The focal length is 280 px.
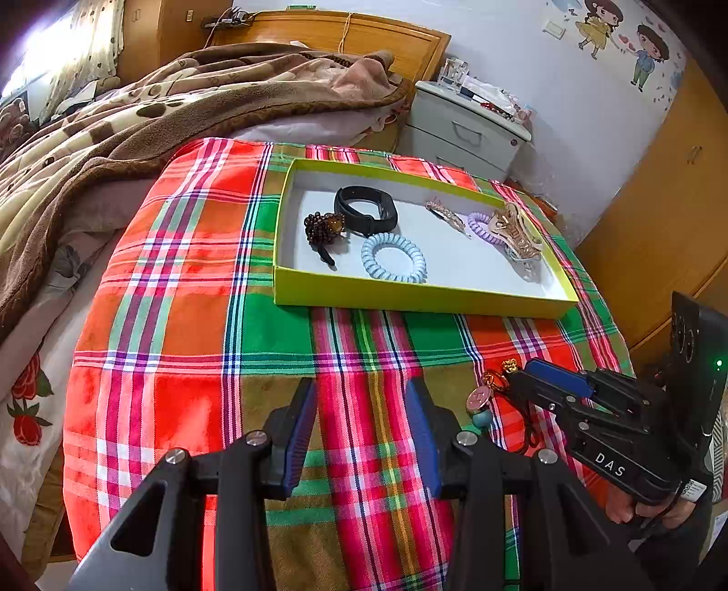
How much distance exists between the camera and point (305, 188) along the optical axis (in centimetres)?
25.3

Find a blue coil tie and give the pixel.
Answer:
(394, 259)

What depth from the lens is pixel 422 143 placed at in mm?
799

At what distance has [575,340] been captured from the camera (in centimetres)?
23.2

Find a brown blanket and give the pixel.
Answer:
[159, 114]

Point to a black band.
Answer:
[364, 212]

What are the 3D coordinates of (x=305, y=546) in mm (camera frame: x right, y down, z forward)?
(-27, 116, 101)

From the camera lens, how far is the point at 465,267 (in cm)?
24.1

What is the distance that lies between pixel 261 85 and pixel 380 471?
0.64 metres

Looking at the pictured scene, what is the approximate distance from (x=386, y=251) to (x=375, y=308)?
0.06 meters

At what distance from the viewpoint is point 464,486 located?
62mm

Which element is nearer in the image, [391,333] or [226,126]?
[391,333]

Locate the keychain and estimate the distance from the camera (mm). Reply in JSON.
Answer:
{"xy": [482, 400], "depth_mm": 157}

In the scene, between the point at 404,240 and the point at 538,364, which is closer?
the point at 538,364

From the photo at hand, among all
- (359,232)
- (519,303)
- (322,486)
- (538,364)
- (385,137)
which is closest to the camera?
(322,486)

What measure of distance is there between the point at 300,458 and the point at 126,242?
0.743 ft

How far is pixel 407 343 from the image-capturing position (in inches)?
7.19

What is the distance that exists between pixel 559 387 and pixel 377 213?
0.21m

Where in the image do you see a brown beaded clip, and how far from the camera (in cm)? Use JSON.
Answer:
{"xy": [323, 227], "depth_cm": 19.8}

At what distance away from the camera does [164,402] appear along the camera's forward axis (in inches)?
4.71

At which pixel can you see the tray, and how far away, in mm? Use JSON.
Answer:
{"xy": [410, 300], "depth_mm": 184}

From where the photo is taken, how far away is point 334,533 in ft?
0.36

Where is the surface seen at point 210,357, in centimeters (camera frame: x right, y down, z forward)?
(-8.6, 2.5, 14.3)
